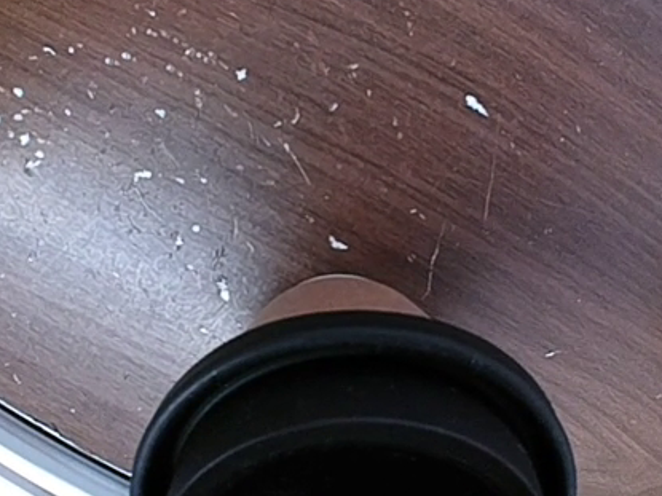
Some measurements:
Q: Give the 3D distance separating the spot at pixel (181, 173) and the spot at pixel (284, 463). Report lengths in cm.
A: 11.5cm
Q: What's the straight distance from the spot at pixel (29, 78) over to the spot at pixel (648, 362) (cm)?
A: 25.7cm
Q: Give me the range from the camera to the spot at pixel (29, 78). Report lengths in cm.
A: 16.3cm
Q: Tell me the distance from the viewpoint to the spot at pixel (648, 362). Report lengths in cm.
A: 18.9cm
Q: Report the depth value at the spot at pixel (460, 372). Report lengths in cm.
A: 8.9cm
